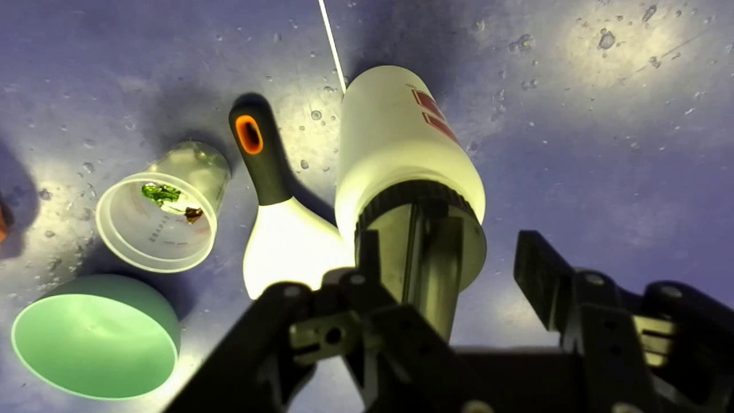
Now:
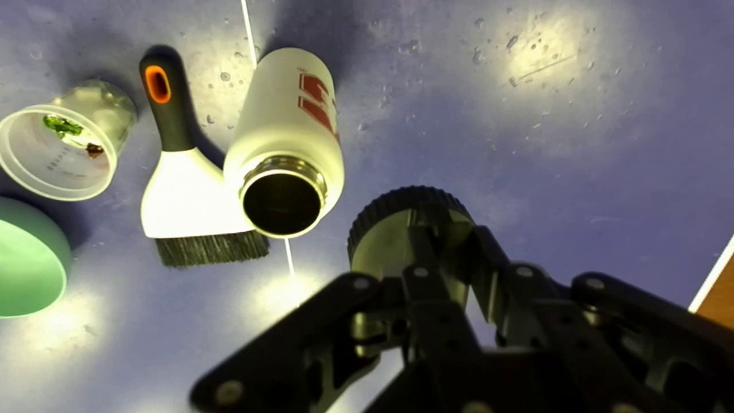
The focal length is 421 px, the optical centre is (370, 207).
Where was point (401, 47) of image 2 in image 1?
[510, 47]
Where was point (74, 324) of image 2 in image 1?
hidden
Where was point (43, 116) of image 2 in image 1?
[141, 185]
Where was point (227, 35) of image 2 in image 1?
[315, 69]
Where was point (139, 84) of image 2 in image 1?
[230, 138]
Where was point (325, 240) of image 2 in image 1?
hidden
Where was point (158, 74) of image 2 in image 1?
[248, 124]
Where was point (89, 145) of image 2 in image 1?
[187, 210]
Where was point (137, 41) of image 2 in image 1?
[224, 93]
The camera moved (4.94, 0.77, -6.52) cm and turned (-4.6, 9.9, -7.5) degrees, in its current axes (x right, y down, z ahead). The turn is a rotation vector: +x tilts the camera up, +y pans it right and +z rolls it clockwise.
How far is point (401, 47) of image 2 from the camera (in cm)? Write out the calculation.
Match in image 1: (510, 47)
Lens distortion: small
With the camera's turn undone = (510, 47) rotated by (4.6, -9.9, 7.5) degrees = (457, 30)
Parallax in x = 457 - 401 = 56 px
Pixels from centre = 457 - 370 = 87 px
Depth = (focal length * move right - pixels from centre * move ahead) / parallax = (421 * 4.94 - 87 * (-6.52)) / 56 = (2079.74 - (-567.24)) / 56 = 2646.98 / 56 = 47.3 cm
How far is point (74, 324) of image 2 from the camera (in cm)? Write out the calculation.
Match in image 1: hidden, so can't triangulate
Depth: about 64.5 cm
